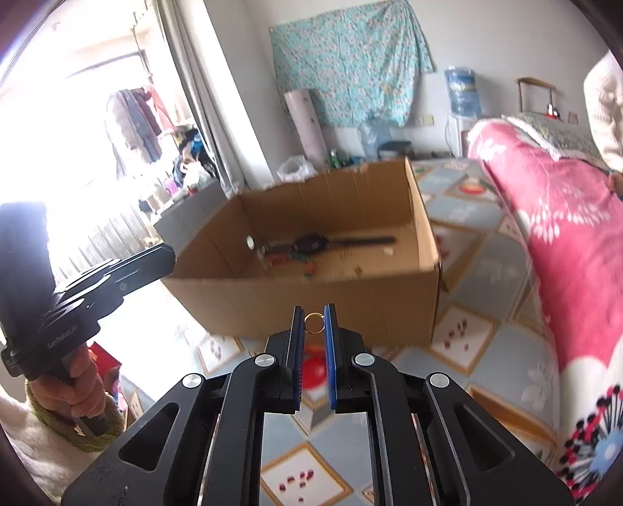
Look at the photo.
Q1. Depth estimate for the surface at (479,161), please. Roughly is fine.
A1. That's 49 centimeters.

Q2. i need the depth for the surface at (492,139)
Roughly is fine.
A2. 49 centimeters or so.

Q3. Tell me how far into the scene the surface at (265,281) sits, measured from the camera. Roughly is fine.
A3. Roughly 18 centimeters.

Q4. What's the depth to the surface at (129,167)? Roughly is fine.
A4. The surface at (129,167) sits about 151 centimeters away.

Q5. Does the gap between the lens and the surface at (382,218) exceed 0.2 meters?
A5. yes

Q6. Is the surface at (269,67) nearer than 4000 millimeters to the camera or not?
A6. yes

